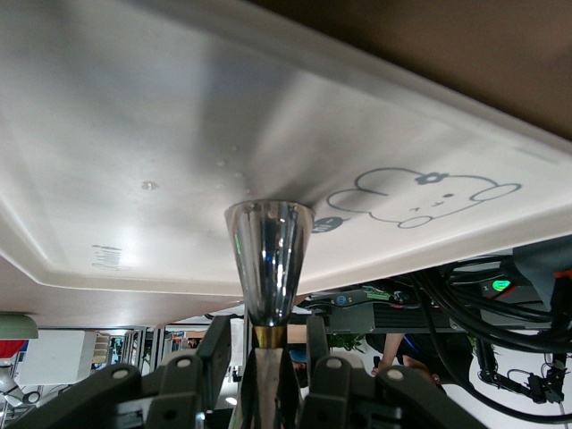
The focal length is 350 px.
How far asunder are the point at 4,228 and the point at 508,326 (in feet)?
1.282

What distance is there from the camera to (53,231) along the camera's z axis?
17.4 cm

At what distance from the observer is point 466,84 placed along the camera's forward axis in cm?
7.8

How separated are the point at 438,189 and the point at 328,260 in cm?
12.7

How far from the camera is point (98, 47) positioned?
0.065 metres

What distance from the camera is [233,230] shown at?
14.6cm

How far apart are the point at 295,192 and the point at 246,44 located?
7.6 centimetres

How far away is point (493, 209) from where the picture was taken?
15.3 cm

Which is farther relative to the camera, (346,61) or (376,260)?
(376,260)

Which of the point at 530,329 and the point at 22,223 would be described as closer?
the point at 22,223

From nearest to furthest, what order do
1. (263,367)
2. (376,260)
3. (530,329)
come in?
(263,367) < (376,260) < (530,329)

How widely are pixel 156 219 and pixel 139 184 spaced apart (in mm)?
39

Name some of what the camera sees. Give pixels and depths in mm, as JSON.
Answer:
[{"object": "tray", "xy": [134, 134], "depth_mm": 93}, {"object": "cup", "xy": [267, 259], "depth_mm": 139}]

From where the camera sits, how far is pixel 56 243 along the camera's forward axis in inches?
7.72

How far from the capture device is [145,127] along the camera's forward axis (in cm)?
9.1

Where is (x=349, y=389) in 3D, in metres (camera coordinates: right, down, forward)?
(0.019, 0.052, 0.106)

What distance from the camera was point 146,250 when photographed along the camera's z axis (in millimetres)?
216

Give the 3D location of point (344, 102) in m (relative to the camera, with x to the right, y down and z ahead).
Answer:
(0.013, -0.028, 0.083)
